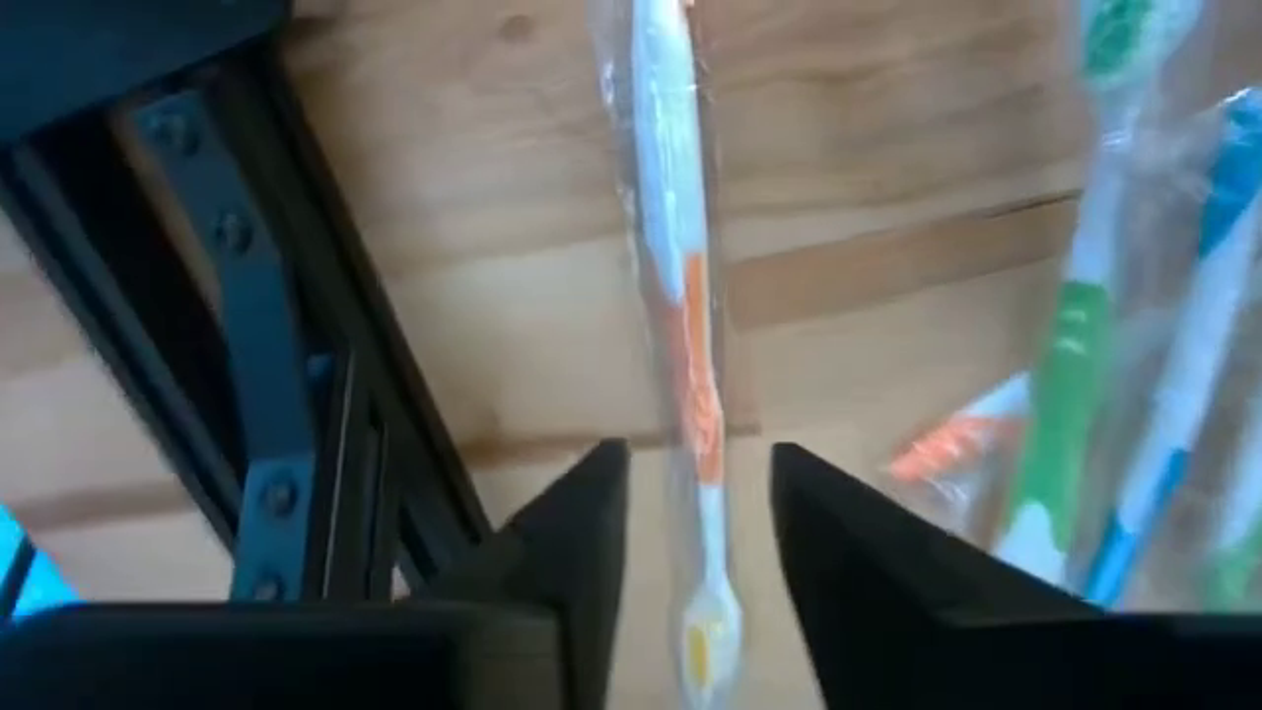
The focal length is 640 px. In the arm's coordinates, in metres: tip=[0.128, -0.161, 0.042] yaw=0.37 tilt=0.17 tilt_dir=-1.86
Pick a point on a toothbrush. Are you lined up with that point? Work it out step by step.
Toothbrush: at (1229, 219)
Where the gripper would land: (699, 352)
Offset right in the image ~ 0.095 m
Offset up in the image ~ 0.036 m
Image right, in the arm's axes = (cos(yaw), sin(yaw)) = (cos(0.37), sin(0.37)) = (0.932, 0.362)
Image up, in the arm's axes = (-sin(yaw), cos(yaw)) = (-0.362, 0.932)
Move = offset right * image right + offset up * image up = 0.095 * (0.932, 0.362) + 0.036 * (-0.362, 0.932) = (0.076, 0.068) m
New position = tip + move = (0.128, -0.161) + (0.076, 0.068) = (0.204, -0.093) m
Length of the move = sqrt(0.076**2 + 0.068**2) = 0.102 m
Lined up (within 0.02 m)? 0.102 >= 0.02, so no
